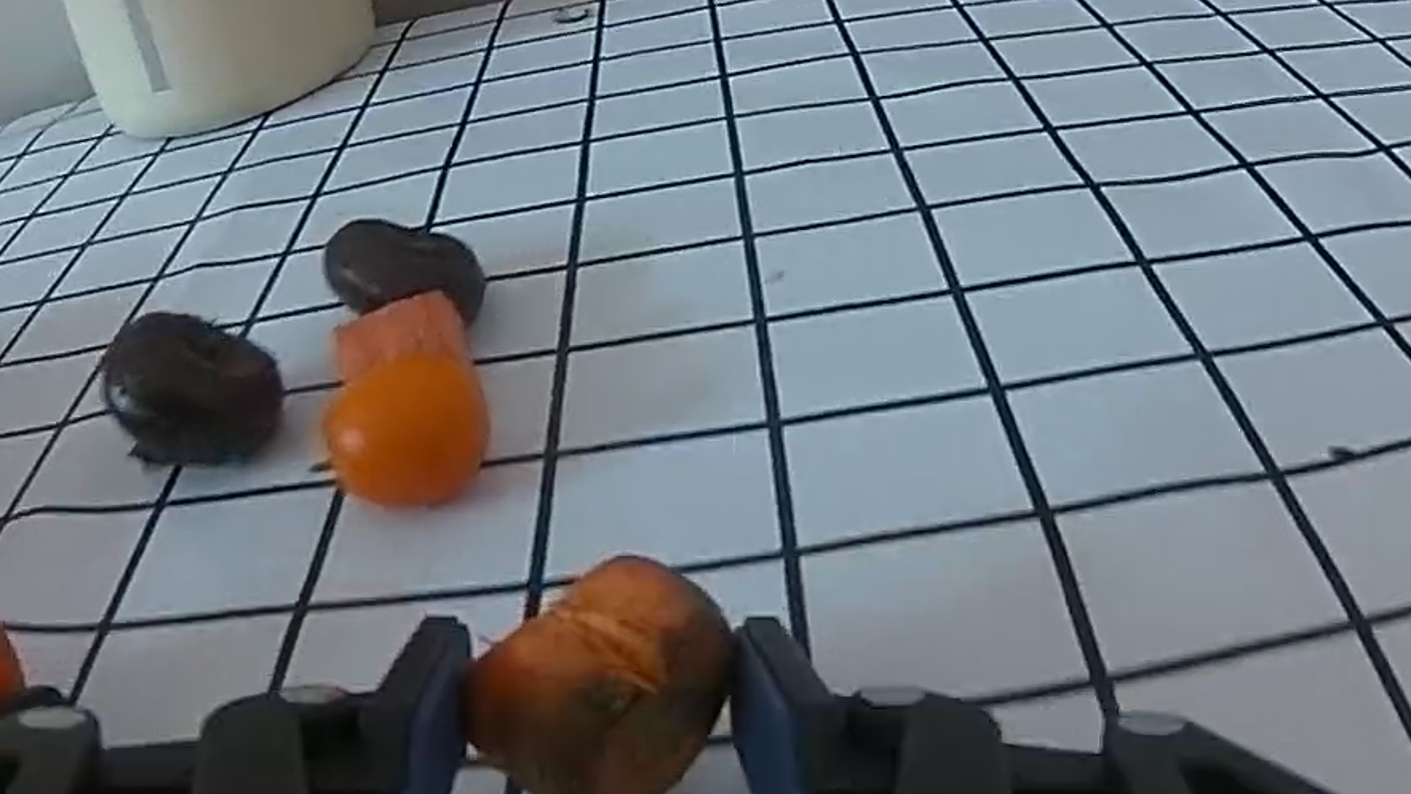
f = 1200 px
Tell me the width of the brownish-orange chunk in the real world. Use millimeters.
Roughly 31 mm.
Let me know the depth of the brownish-orange chunk. Use millimeters.
130 mm or so.
